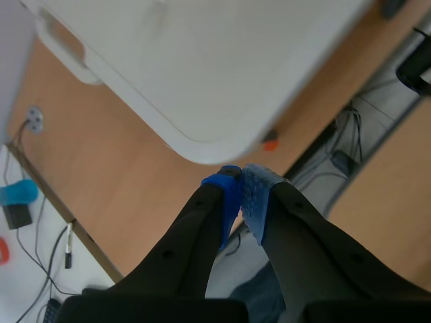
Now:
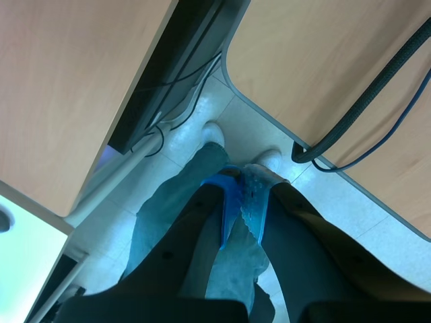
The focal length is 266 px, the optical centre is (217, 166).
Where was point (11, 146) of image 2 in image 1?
[136, 244]
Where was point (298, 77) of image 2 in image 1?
[394, 244]
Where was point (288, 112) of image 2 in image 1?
hidden
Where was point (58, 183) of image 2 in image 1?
hidden
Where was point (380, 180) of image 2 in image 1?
out of view
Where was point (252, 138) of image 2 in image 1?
hidden
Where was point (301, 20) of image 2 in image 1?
[397, 200]
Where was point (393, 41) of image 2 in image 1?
out of view
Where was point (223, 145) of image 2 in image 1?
hidden
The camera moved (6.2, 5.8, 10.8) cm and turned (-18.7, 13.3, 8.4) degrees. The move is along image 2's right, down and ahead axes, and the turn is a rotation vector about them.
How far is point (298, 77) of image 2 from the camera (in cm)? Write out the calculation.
Same point in image 1: (394, 244)
Lens distortion: small
With the camera's turn undone = (394, 244) rotated by (18.7, -13.3, -8.4) degrees = (315, 133)
Parallax in y = 133 − 77 = 56 px
Pixels from centre = 133 − 166 = -33 px
Depth = (focal length × move down − pixels from centre × move ahead) / parallax = (266 × 5.8 − (-33) × 10.8) / 56 = (1542.8 − (-356.4)) / 56 = 1899.2 / 56 = 33.9 cm
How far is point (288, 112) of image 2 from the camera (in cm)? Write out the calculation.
Same point in image 1: hidden, so can't triangulate
Depth by eye ≈ 35.2 cm
